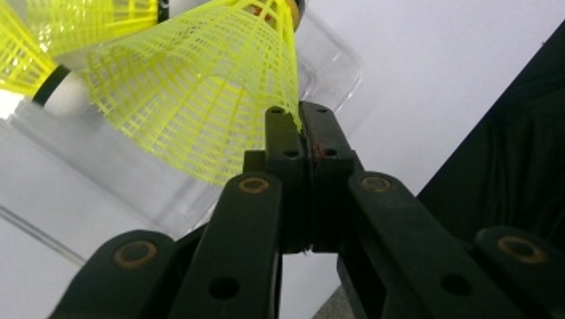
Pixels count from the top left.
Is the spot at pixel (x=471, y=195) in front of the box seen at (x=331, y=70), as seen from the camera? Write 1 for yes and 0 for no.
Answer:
0
